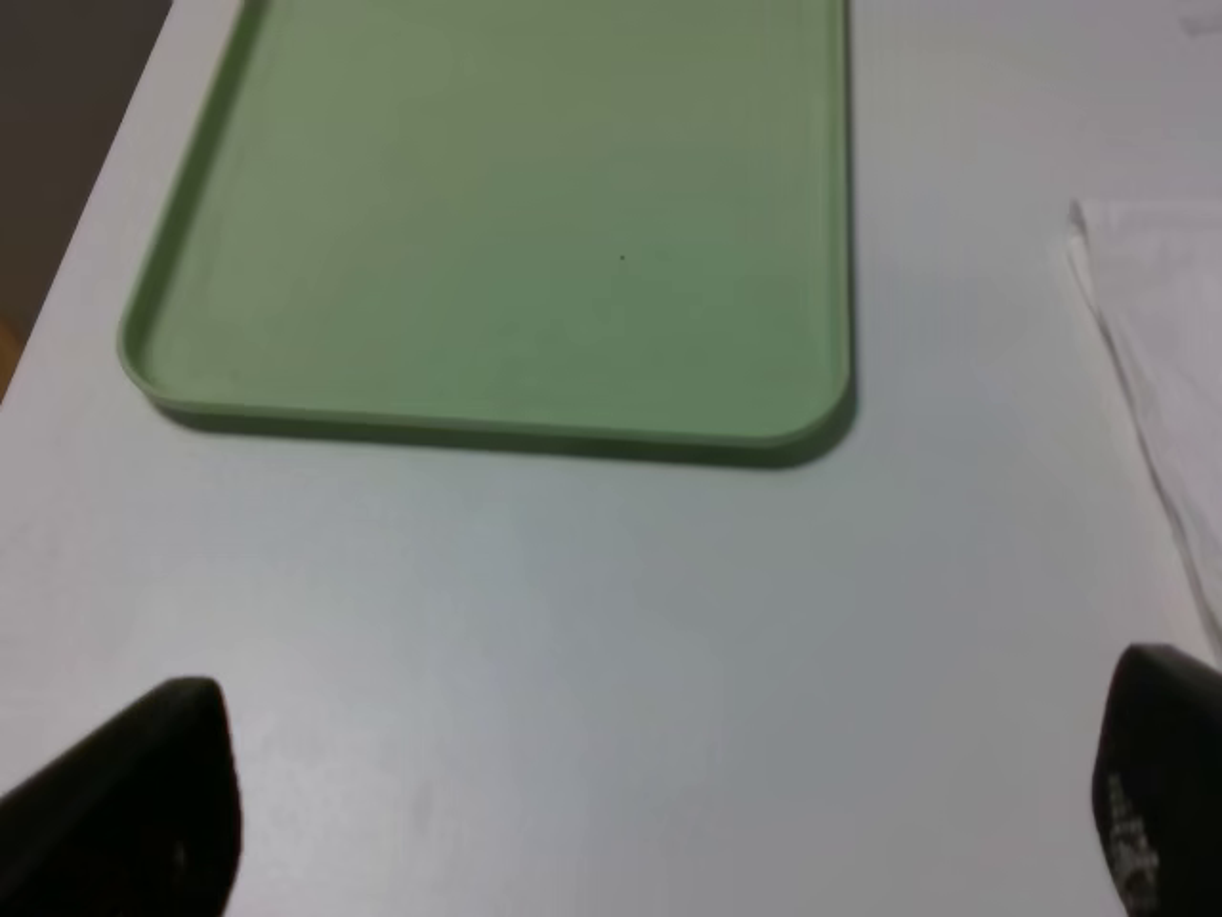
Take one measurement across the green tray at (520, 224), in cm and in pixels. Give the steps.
Physical size ≈ 23.9 cm
Opposite edges: (159, 232), (848, 232)
Apparent size = 848 - 159 = 689 px
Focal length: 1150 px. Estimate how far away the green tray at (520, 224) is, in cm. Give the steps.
Depth = focal length × physical size / apparent size = 1150 × 23.9 / 689 = 39.9 cm
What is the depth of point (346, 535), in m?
0.353
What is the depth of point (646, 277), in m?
0.395
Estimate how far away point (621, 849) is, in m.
0.302
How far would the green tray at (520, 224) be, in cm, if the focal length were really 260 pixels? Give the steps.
Depth = focal length × physical size / apparent size = 260 × 23.9 / 689 = 9.0 cm
